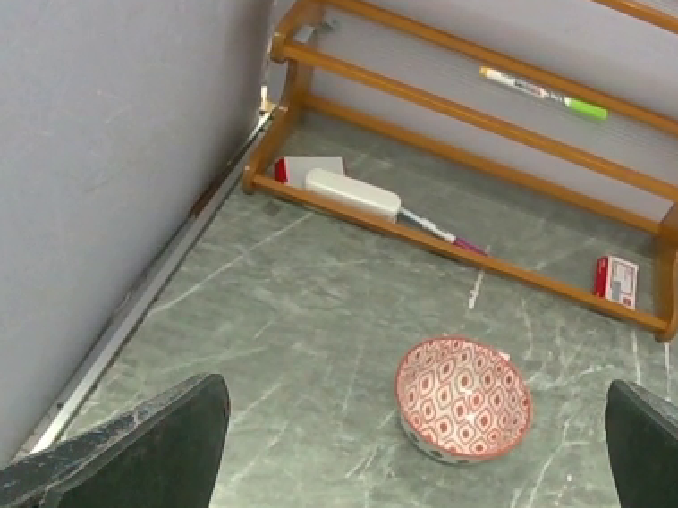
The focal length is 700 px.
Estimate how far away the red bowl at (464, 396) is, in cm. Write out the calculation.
Real size ≈ 11.4 cm
Edges: (398, 400), (530, 400)
Size in the image = 530 - 398 = 132 px
Distance = focal length · real size / size in the image = 700 · 11.4 / 132 = 60.5 cm
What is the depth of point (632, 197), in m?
0.867
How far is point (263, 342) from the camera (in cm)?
63.0
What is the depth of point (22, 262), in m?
0.442
